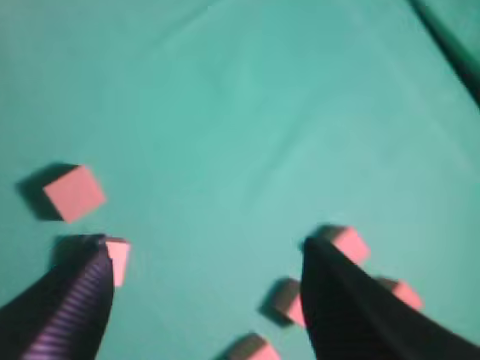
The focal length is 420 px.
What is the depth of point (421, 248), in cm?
40.1
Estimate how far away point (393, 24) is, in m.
0.407
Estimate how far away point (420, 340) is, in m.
0.071
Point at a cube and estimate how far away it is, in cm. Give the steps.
Position in the image: (76, 194)
Edges: (54, 207), (96, 181)
Size in the image = √((96 - 54)² + (207 - 181)²) = 49 px
Real size ≈ 3.2 cm
Depth = focal length × real size / size in the image = 420 × 3.2 / 49 = 27.4 cm
